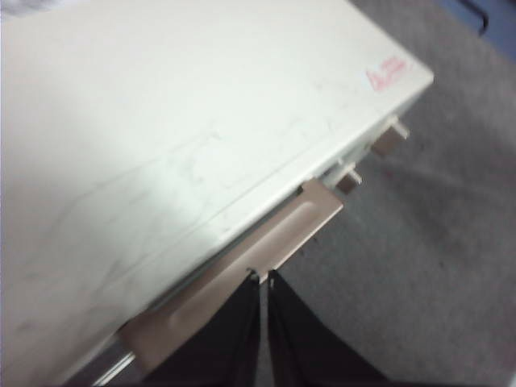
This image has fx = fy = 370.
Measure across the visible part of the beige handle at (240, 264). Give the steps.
True span ≈ 13.3 cm
Endpoints: (133, 351), (331, 192)
Span in the image = √((331 − 133)² + (351 − 192)²) = 254 px
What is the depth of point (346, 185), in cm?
37.5
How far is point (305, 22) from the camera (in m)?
0.273
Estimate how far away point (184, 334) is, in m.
0.163
